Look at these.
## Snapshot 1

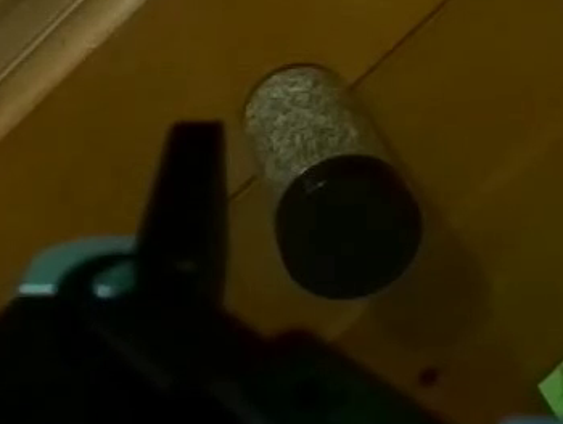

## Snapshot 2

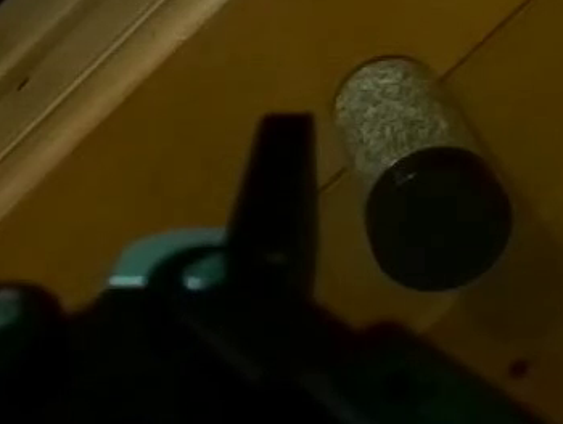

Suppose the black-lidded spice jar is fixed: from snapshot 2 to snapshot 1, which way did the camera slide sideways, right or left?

right

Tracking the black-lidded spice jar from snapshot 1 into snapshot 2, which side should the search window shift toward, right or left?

right

